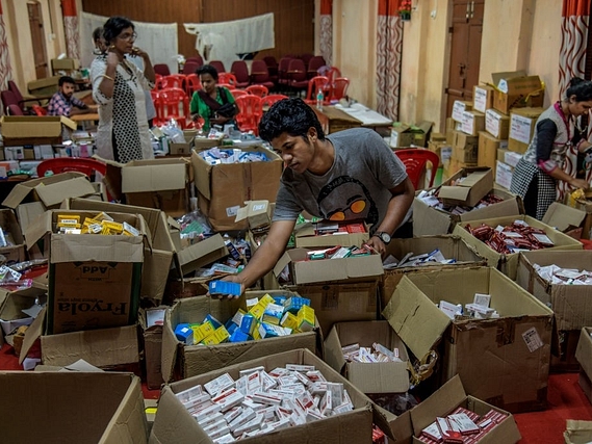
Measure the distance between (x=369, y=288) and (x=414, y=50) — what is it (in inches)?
295

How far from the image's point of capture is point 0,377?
1842 millimetres

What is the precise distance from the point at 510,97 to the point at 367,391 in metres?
4.39

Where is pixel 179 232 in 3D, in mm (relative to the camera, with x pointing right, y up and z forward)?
(-668, -60, 3447)

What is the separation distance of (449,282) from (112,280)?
138cm

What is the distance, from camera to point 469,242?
2874mm

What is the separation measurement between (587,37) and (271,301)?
4.01 m

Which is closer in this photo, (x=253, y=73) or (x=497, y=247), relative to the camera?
(x=497, y=247)

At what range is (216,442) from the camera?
5.46 feet

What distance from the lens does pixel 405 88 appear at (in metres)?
9.72

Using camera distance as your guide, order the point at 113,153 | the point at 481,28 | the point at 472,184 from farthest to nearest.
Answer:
1. the point at 481,28
2. the point at 113,153
3. the point at 472,184

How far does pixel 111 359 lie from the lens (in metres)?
2.38

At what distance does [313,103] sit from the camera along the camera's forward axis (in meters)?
10.5

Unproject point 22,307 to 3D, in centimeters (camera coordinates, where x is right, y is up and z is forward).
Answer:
(-136, -42, 299)

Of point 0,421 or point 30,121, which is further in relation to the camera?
point 30,121

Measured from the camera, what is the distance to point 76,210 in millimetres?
2844

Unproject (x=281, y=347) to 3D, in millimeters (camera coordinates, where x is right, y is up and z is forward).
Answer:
(-49, -427, 2036)

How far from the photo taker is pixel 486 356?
7.06 ft

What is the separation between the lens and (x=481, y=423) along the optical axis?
6.74 ft

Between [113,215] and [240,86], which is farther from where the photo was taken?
[240,86]

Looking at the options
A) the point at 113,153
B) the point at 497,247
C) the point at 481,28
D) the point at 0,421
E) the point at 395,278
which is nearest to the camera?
the point at 0,421

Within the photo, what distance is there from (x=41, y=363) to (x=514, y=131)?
4529 millimetres

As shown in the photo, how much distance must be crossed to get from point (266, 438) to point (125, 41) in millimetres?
3207
